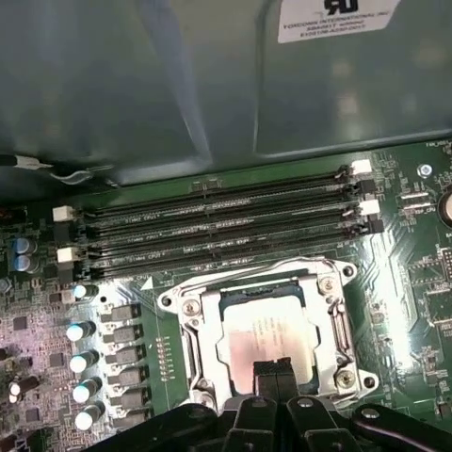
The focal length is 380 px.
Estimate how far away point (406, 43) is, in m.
0.111
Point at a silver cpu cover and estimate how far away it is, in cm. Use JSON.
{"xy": [282, 310], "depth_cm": 18.3}
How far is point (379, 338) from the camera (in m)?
0.190
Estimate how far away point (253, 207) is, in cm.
19.6
